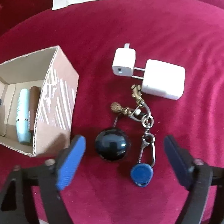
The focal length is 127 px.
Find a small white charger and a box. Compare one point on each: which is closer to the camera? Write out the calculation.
Small white charger: pixel (124, 61), depth: about 15.7 cm
Box: pixel (59, 91), depth: about 12.2 cm
Depths: 12.2 < 15.7
Closer to the camera: box
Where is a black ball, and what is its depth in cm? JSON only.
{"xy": [111, 146], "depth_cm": 11.7}
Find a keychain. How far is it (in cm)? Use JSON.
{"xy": [143, 120], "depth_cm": 15.0}
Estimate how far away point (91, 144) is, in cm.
15.1
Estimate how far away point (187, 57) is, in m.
0.18
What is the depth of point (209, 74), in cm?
17.4
